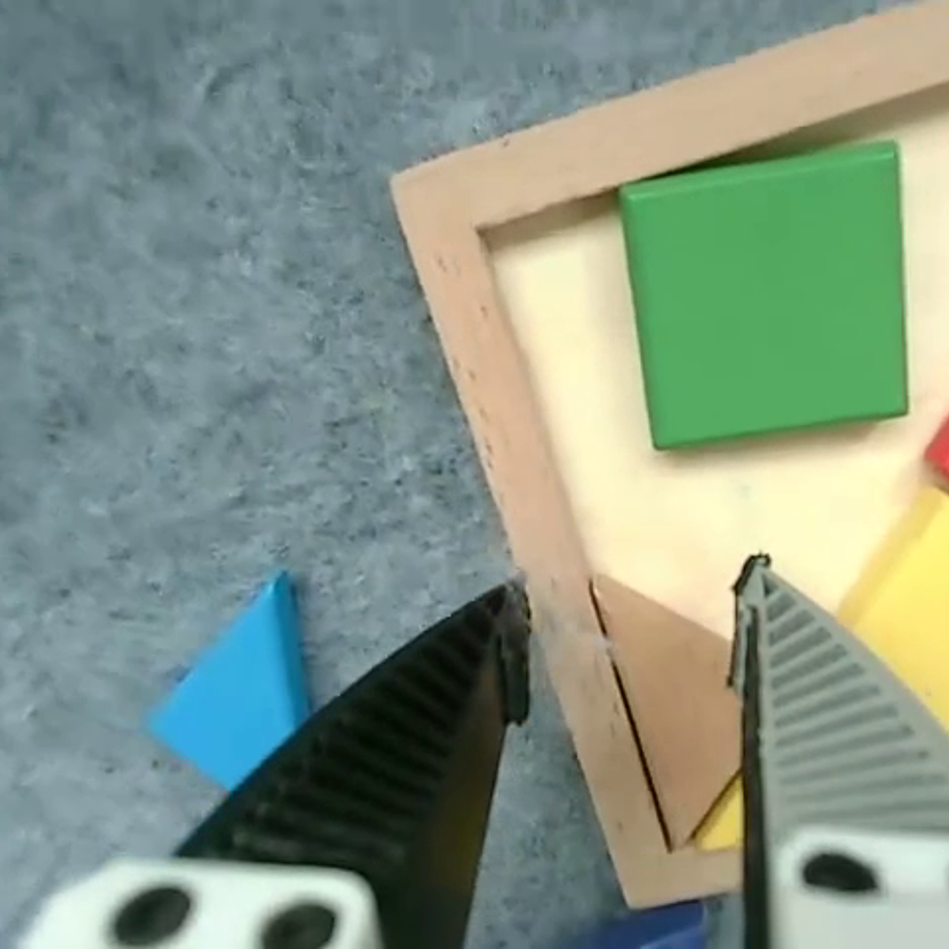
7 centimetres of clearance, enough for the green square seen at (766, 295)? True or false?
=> True
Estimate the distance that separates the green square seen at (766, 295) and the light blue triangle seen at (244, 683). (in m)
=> 0.10 metres
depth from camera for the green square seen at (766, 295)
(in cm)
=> 12 centimetres
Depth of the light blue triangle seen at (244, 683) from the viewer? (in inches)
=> 6 inches
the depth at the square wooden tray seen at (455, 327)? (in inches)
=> 5 inches
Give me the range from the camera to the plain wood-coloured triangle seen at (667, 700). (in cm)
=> 14 centimetres
